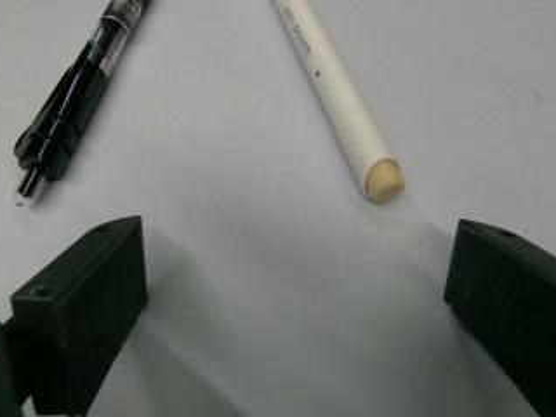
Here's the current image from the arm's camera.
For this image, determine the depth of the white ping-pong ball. No white ping-pong ball in this image
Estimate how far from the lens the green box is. Not in view
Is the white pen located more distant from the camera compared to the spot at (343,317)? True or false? True
